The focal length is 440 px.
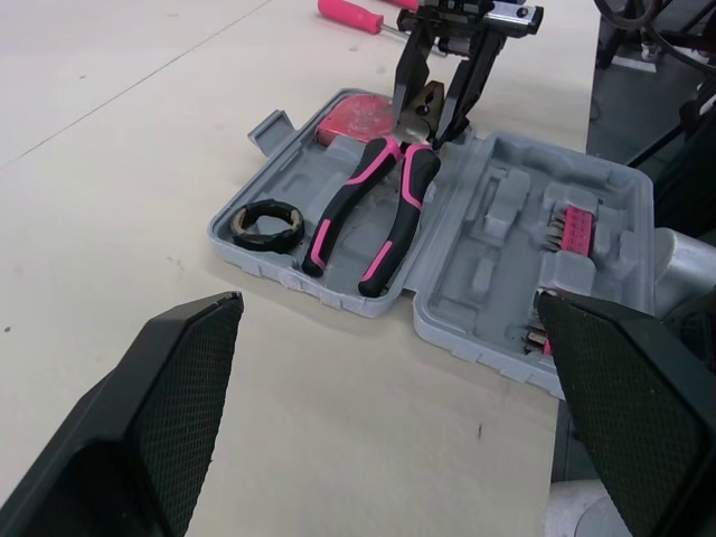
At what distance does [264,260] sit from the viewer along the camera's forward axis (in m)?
0.24

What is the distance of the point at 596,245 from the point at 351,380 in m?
0.17

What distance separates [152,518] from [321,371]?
15.9 cm

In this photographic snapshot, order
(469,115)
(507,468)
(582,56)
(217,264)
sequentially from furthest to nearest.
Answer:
(582,56) → (469,115) → (217,264) → (507,468)

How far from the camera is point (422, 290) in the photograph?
233 millimetres

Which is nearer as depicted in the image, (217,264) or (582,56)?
(217,264)

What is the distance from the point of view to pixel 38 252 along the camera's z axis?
267 millimetres

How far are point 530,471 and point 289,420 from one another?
11.2 cm

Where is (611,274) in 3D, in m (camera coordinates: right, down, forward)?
(0.154, 0.002, 0.264)

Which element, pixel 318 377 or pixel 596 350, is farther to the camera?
pixel 318 377

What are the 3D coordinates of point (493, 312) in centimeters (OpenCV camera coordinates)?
(7.5, 2.3, 24.1)

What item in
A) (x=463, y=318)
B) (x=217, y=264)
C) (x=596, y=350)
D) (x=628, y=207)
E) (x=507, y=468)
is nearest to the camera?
(x=596, y=350)

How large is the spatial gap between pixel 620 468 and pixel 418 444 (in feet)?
0.45

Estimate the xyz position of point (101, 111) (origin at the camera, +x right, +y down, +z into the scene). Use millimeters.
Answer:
(-219, -136, 371)

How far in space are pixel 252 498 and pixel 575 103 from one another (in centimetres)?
43.0

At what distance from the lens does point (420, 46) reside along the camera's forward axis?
0.28 metres

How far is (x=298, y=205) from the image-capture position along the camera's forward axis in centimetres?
29.0

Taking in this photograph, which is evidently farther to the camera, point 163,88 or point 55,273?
point 163,88

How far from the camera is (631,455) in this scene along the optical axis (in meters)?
0.07

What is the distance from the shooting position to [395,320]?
243 mm

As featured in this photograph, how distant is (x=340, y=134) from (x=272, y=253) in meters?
0.13

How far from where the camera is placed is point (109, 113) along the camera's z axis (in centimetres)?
37.0

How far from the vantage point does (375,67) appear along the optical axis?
0.45 m
